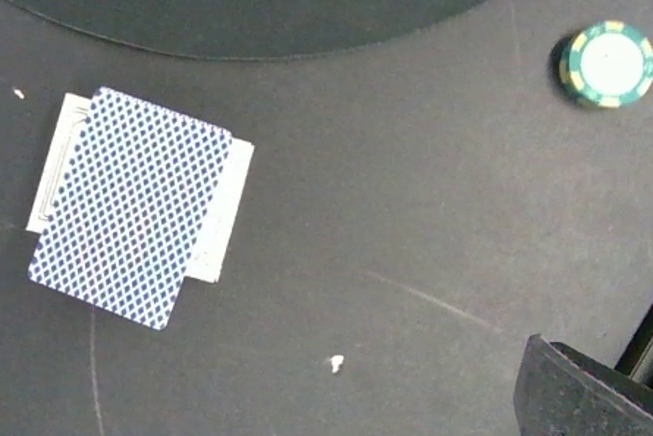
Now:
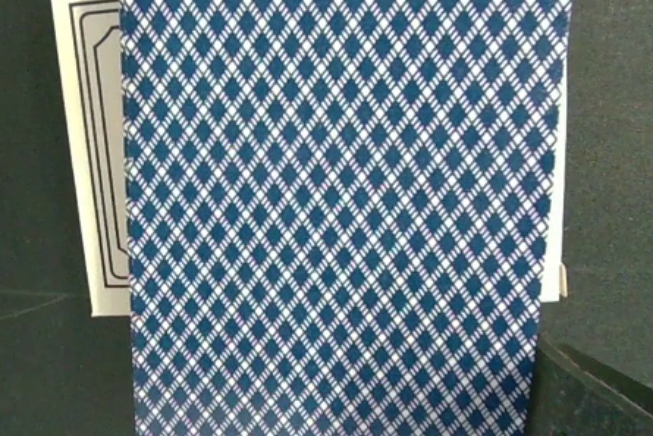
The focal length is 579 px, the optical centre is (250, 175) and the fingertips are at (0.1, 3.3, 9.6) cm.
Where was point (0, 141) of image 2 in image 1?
[15, 149]
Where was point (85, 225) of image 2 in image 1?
[38, 194]
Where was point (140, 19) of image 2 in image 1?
[90, 123]
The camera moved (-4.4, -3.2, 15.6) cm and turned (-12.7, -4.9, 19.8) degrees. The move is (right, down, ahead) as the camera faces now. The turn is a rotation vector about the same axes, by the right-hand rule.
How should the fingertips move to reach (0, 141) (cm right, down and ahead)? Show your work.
Same point in image 1: (15, 149)
Lens distortion: small
Corrected for the turn = (15, 149) rotated by (12.7, 4.9, -19.8) degrees = (49, 96)
Disparity in x = 49 - 0 = 49 px
Pixels from centre = 49 - 250 = -201 px
Depth = (focal length × move right - pixels from centre × move ahead) / disparity = (579 × (-4.4) - (-201) × 15.6) / 49 = (-2547.6 - (-3135.6)) / 49 = 588 / 49 = 12.0 cm
Right of the camera = (x - centre x) × depth / focal length = (0 - 250) × 12.0 / 579 = -5.2 cm
Down from the camera = (y - centre y) × depth / focal length = (141 - 175) × 12.0 / 579 = -0.7 cm
From the fingertips = (right, down, depth) - fingertips = (-5.2, -0.7, 12.0) - (0.1, 3.3, 9.6) = (-5.3, -4.0, 2.4) cm
Between the fingers? no
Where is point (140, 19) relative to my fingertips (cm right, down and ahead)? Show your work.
Same point in image 1: (90, 123)
Lens distortion: small, but there's too little parallax to triangulate reliably
Depth ≈ 8.4 cm
Right of the camera = (x - centre x) × depth / focal length = (140 - 250) × 8.4 / 579 = -1.6 cm
Down from the camera = (y - centre y) × depth / focal length = (19 - 175) × 8.4 / 579 = -2.3 cm
From the fingertips = (right, down, depth) - fingertips = (-1.6, -2.3, 8.4) - (0.1, 3.3, 9.6) = (-1.7, -5.6, -1.2) cm
Between the fingers? no
